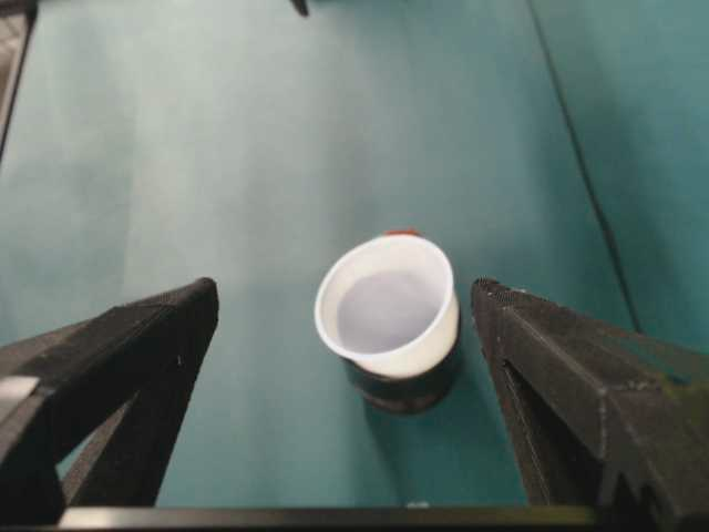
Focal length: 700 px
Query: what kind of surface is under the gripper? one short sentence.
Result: it's a smooth teal surface with a dark line running across it.
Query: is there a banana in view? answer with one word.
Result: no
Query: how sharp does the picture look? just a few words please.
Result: a bit soft and blurry
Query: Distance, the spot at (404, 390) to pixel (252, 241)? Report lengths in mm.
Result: 184
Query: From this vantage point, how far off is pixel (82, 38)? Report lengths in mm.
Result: 655
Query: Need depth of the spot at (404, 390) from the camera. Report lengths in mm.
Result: 392
